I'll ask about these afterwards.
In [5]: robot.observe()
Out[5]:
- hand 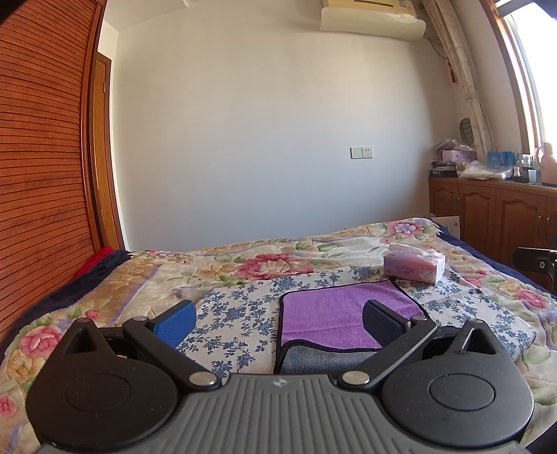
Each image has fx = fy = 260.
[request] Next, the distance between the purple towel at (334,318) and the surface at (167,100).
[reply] ~191 cm
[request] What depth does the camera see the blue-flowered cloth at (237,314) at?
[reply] ~55 cm
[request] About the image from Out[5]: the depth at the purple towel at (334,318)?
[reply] ~48 cm
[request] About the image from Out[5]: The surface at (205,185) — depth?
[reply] ~179 cm
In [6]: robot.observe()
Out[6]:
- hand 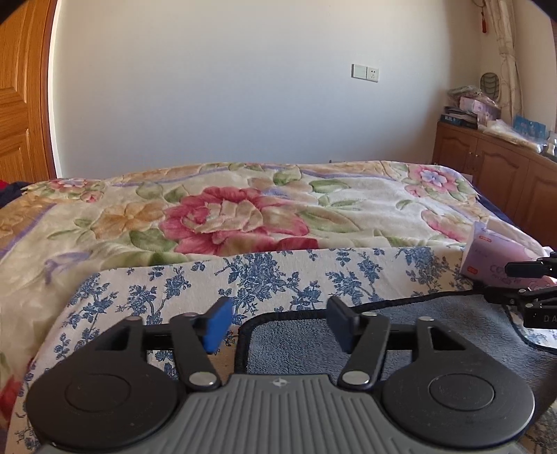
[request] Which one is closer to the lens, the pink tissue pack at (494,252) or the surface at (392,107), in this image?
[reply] The pink tissue pack at (494,252)
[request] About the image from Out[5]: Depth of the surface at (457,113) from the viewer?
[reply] ~166 cm
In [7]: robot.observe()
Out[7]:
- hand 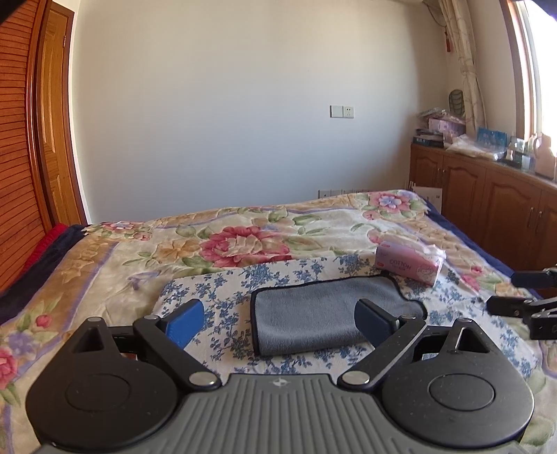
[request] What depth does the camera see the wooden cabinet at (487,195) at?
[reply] ~106 cm
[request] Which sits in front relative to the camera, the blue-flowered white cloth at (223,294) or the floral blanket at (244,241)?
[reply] The blue-flowered white cloth
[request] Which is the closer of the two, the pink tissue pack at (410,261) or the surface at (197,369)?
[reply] The surface at (197,369)
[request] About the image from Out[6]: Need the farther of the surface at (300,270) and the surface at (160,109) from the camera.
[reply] The surface at (160,109)
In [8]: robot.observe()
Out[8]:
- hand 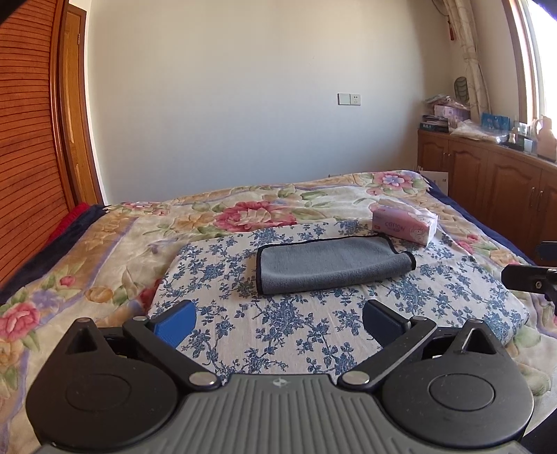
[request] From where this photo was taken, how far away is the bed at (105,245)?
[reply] ~64 cm
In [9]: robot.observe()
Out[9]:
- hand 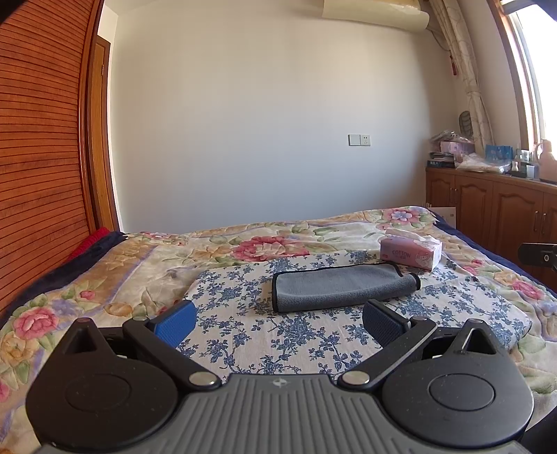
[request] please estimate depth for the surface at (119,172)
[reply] ~171 cm
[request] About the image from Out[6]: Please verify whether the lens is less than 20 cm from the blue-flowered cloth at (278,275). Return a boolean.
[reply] False
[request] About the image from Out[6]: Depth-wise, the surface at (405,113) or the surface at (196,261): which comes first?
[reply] The surface at (196,261)
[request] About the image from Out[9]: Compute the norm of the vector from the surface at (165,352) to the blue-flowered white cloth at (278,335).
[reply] ~35 cm
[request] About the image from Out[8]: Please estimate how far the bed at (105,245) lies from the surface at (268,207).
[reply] ~55 cm
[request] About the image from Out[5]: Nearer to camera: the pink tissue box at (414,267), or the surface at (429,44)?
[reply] The pink tissue box at (414,267)
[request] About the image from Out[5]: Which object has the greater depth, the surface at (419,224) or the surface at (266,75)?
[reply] The surface at (266,75)
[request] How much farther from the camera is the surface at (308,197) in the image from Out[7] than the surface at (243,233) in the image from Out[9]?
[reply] 74 cm
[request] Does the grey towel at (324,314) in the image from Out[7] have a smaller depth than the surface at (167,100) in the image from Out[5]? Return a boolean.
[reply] True
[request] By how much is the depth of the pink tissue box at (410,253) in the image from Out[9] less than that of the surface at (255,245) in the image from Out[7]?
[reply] 18 cm
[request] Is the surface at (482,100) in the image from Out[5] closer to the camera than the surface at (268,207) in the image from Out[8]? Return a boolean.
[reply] False
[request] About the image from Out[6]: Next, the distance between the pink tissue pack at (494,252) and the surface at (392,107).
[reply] ~141 cm
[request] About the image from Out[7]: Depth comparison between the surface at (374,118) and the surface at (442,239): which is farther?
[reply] The surface at (374,118)
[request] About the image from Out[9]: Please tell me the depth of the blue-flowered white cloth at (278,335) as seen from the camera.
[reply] ~40 cm
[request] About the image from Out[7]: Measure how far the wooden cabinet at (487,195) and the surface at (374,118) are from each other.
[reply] ~95 cm
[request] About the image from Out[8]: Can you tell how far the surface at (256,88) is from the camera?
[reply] ~150 cm
